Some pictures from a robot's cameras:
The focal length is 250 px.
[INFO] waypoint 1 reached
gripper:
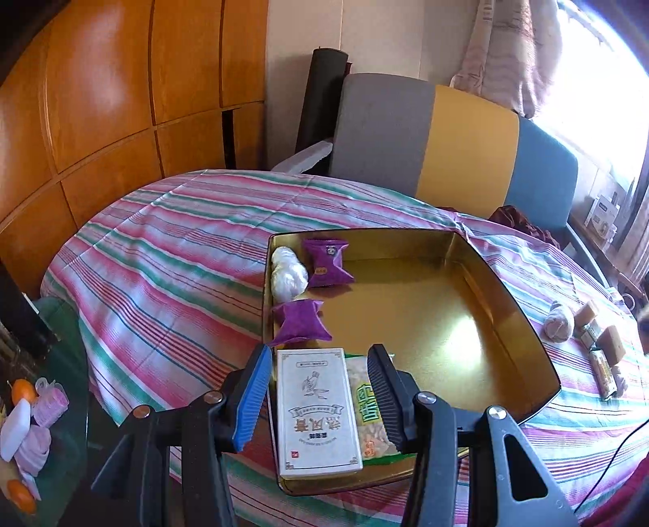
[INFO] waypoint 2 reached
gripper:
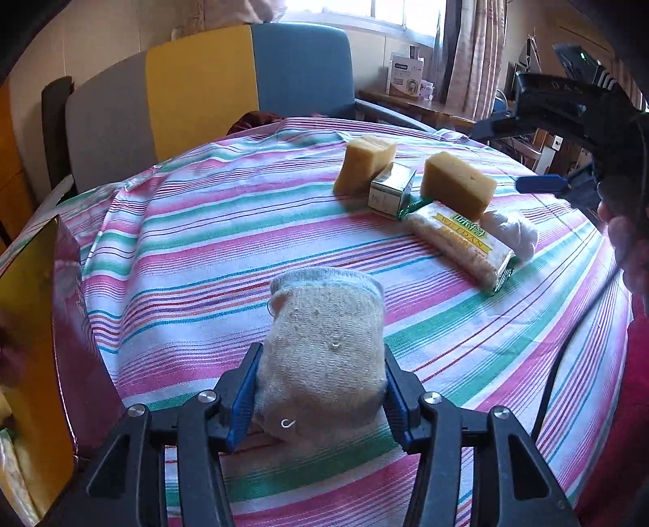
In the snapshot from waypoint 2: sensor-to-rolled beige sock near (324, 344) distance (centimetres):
9.1
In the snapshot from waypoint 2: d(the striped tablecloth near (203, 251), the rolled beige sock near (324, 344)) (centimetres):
13.6
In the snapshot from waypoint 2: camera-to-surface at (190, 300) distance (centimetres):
14.7
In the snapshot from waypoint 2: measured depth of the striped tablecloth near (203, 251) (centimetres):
17.9
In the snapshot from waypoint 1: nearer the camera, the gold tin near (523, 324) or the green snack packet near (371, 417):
green snack packet
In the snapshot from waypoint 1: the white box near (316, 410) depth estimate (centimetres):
15.2
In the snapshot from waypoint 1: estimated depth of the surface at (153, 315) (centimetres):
26.2
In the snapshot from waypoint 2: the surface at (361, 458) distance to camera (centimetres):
9.2
